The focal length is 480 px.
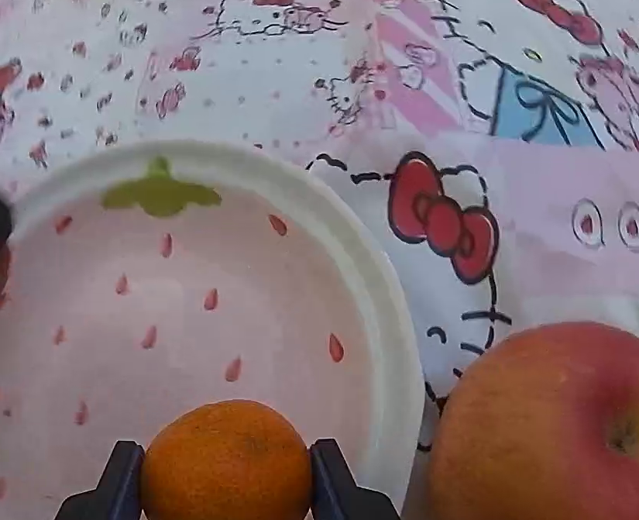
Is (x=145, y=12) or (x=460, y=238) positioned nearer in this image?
(x=460, y=238)

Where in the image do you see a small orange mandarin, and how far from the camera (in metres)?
(228,481), 0.091 metres

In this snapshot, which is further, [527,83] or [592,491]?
[527,83]

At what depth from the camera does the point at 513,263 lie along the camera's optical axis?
6.12 inches

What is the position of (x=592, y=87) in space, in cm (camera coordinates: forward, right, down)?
(18.1, 12.6, -8.0)

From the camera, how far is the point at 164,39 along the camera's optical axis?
23.0 cm

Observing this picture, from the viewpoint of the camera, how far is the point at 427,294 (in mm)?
158

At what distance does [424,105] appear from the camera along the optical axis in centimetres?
17.8

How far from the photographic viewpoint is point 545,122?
17.4 cm

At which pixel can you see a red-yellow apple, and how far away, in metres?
[563,460], 0.083 metres

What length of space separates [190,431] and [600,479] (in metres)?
0.093

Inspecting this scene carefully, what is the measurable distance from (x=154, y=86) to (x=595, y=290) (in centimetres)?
20.5

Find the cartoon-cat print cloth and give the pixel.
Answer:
(632, 204)

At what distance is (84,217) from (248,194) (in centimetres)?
7.3

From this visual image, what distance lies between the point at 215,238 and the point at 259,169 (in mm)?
32

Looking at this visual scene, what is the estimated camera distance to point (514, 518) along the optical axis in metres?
0.084

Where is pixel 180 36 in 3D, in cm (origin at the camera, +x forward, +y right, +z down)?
(22.9, -6.8, -12.3)

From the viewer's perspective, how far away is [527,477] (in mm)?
86

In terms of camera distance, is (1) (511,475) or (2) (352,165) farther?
(2) (352,165)

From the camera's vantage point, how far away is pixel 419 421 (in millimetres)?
124
